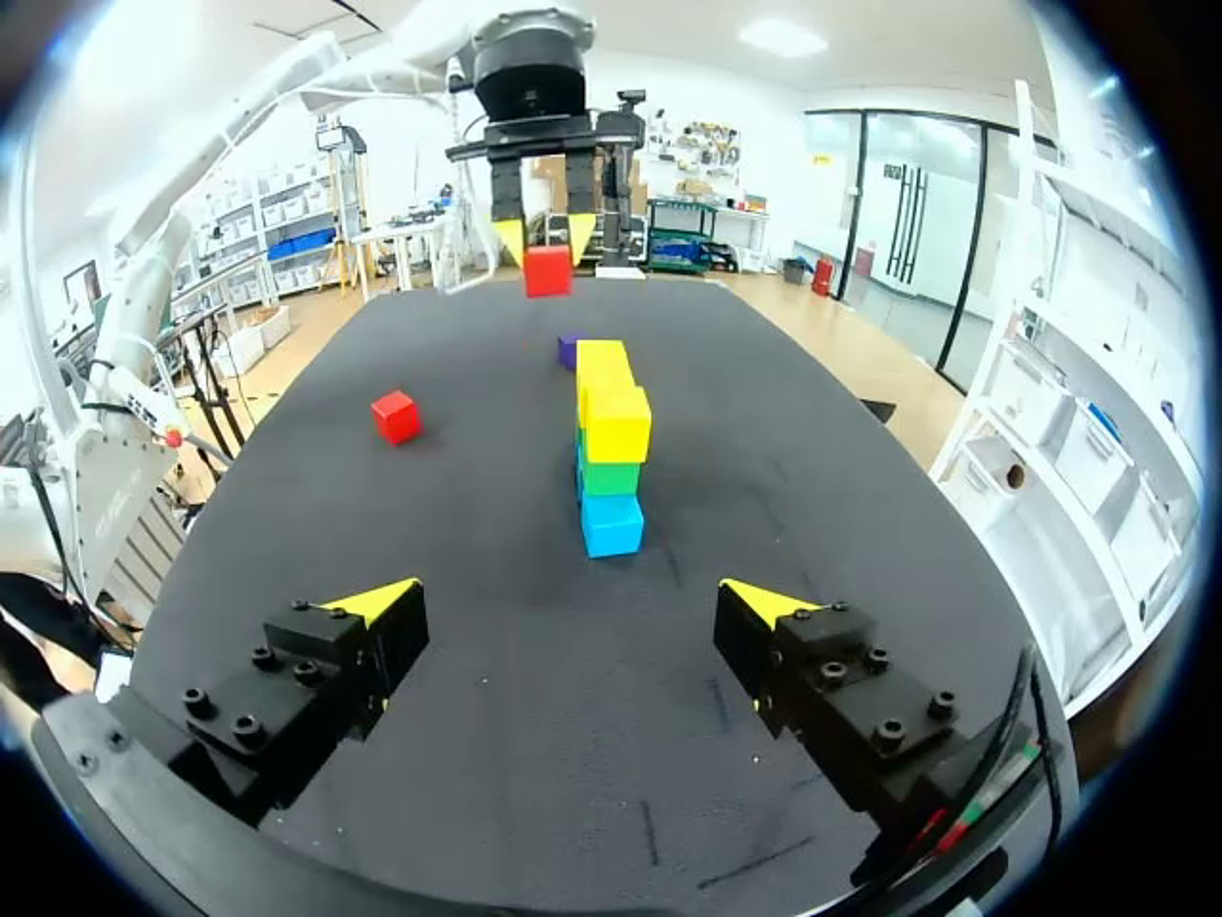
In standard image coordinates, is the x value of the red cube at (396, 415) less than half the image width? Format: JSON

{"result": "yes"}

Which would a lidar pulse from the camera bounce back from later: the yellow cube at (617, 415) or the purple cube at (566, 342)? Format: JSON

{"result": "the purple cube"}

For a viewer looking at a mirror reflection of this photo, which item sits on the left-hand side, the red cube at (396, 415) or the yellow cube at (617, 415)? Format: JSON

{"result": "the yellow cube"}

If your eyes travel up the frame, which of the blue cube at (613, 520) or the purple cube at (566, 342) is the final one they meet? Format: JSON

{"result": "the purple cube"}

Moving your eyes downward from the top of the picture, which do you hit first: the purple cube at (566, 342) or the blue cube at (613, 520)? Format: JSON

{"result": "the purple cube"}

